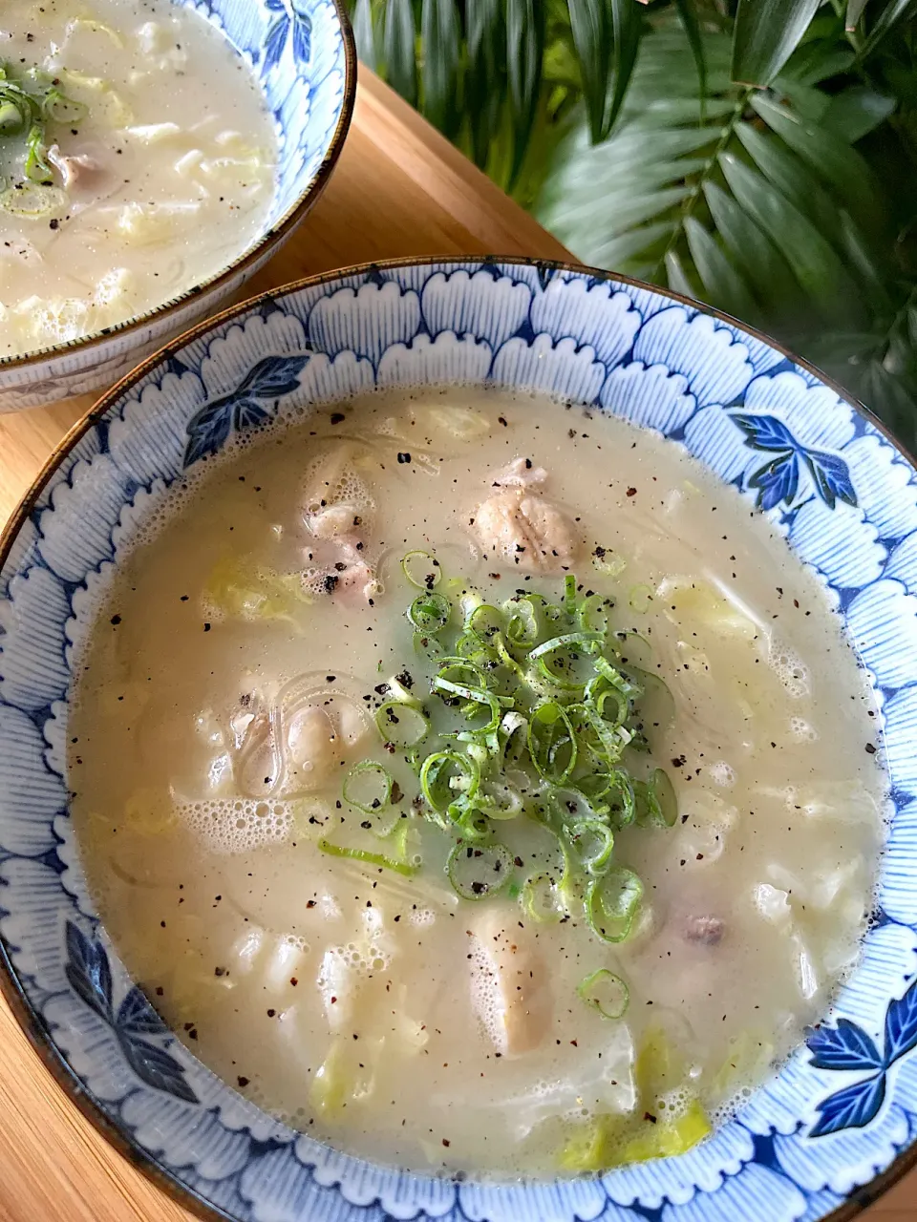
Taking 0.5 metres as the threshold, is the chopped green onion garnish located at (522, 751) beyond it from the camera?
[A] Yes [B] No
B
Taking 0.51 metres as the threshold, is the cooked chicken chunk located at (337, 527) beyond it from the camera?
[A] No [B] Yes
A
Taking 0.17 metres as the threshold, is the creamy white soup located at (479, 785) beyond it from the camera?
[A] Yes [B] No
A
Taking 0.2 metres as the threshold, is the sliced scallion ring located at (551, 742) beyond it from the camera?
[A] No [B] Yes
B
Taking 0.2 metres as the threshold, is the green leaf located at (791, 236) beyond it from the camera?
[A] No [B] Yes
B
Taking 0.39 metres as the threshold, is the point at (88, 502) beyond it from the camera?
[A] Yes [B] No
B
